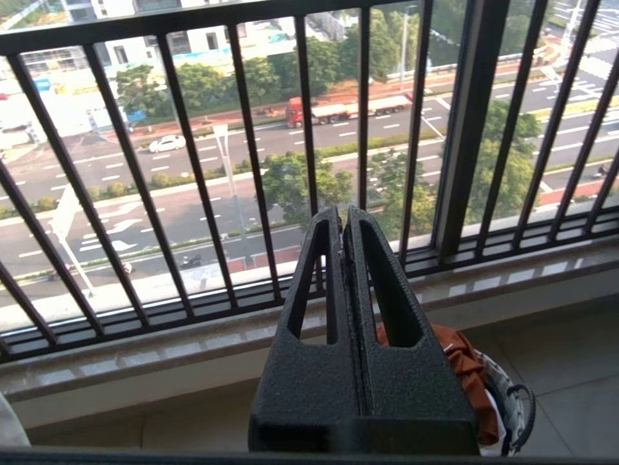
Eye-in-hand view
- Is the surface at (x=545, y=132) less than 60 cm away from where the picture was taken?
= no
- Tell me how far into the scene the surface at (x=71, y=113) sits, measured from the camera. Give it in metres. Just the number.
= 0.814
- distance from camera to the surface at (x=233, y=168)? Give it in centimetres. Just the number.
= 97.1
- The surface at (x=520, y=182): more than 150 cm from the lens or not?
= no
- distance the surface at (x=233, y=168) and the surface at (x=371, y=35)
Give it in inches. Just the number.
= 16.0
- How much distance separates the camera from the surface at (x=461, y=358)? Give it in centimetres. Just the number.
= 91.6
